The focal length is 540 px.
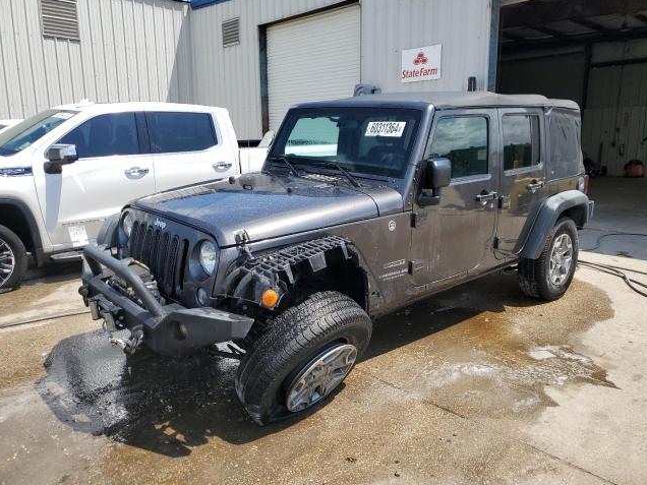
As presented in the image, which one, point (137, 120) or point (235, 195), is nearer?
point (235, 195)

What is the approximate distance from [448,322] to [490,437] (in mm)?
1781

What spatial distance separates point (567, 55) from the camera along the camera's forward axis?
1899 cm

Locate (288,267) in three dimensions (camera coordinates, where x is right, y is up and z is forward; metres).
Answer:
(-0.18, -0.13, 2.78)

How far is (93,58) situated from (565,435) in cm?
1172

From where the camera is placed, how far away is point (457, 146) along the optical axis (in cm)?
398

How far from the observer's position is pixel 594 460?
2874 mm

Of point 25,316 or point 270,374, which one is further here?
point 25,316

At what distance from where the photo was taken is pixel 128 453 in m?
2.93

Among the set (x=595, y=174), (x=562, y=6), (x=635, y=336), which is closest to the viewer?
(x=635, y=336)

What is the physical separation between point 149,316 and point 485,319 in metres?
3.15

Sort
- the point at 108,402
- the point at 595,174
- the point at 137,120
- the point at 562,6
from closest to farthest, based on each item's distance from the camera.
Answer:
the point at 108,402 < the point at 137,120 < the point at 562,6 < the point at 595,174

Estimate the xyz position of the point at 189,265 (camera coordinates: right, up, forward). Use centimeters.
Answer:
(-74, -13, 301)

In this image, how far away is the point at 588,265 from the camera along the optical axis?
6633mm

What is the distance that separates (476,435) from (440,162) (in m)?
1.67

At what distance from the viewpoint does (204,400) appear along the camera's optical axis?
3.48 metres

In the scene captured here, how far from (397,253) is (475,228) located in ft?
3.03

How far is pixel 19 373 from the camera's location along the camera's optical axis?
12.6 feet

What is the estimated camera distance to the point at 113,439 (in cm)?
306

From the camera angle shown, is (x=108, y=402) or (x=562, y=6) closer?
(x=108, y=402)

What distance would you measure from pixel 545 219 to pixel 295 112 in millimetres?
2368

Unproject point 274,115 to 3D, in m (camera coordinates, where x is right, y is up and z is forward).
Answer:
(-1.14, 2.94, 12.54)

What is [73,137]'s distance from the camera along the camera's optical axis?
18.8 feet
